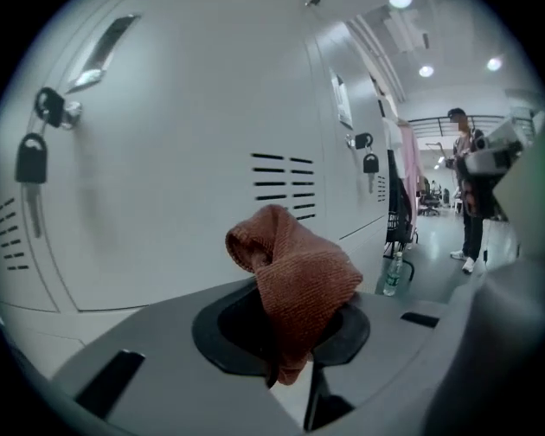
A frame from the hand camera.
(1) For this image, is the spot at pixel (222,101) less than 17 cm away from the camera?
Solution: yes
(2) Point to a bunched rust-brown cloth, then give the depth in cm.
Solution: (294,277), 6.7 cm
